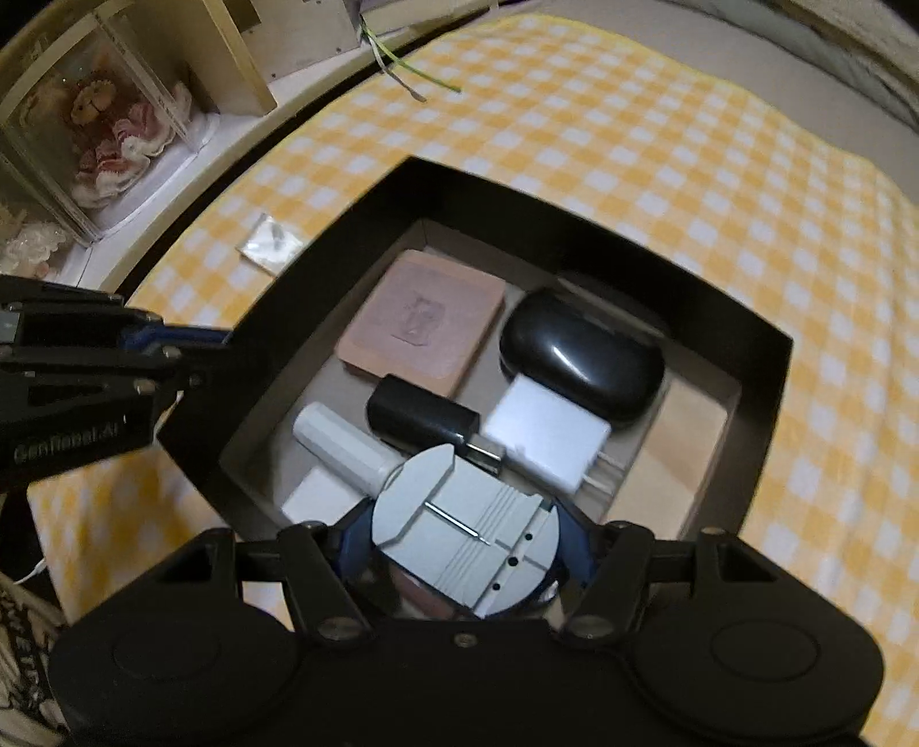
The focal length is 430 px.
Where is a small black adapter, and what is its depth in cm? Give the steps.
Position in the image: (419, 416)
Edges: (369, 400), (502, 457)
Span in pixels = sqrt((502 - 369)^2 + (457 - 400)^2) = 145 px
Actual span ≈ 5.9 cm
Depth = focal length * actual span / span in pixels = 430 * 5.9 / 145 = 17.5 cm
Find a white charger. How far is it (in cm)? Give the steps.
Position in the image: (543, 439)
Edges: (536, 478), (579, 406)
Span in pixels = sqrt((579 - 536)^2 + (478 - 406)^2) = 84 px
Actual span ≈ 3.5 cm
Depth = focal length * actual span / span in pixels = 430 * 3.5 / 84 = 17.9 cm
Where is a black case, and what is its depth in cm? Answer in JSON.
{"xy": [580, 358], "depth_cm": 17.7}
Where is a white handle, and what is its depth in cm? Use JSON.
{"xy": [465, 531], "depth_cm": 12.1}
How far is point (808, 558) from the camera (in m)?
0.153
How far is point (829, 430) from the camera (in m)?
0.176
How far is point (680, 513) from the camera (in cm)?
15.9
